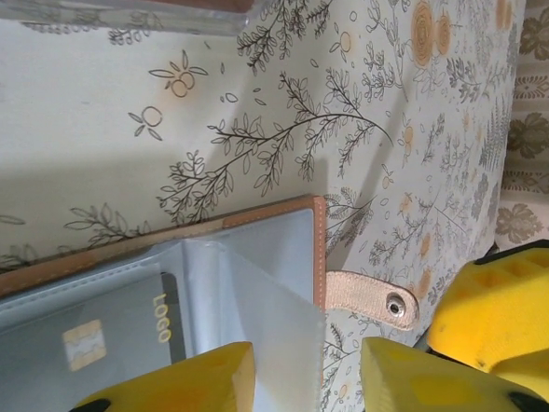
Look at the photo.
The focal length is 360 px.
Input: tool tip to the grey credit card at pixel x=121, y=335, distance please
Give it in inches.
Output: 2.0 inches
